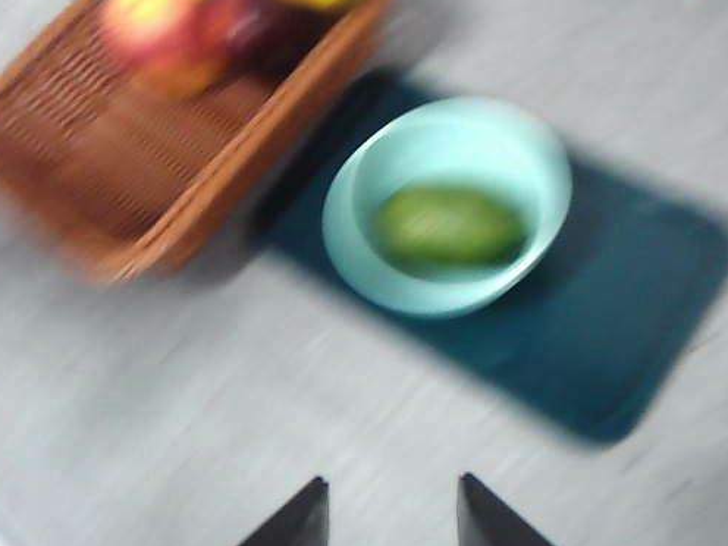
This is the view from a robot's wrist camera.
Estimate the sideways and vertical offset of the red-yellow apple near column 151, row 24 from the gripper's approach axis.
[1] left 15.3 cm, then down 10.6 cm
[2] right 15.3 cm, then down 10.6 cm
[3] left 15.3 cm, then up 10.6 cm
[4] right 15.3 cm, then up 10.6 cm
3
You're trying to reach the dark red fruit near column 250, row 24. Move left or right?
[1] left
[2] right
1
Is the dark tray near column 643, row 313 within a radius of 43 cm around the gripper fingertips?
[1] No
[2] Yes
2
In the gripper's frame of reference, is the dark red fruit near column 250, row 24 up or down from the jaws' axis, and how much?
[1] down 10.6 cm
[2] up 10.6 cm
2
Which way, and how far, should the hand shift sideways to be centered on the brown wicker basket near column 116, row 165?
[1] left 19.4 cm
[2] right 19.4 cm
1
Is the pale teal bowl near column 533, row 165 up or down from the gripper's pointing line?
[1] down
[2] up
2
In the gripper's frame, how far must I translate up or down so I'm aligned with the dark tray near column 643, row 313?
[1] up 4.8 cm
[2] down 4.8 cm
2
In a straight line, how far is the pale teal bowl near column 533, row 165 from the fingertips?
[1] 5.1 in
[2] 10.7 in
2
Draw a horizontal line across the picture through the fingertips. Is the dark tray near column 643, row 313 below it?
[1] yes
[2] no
2
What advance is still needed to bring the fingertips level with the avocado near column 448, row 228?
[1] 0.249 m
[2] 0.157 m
1
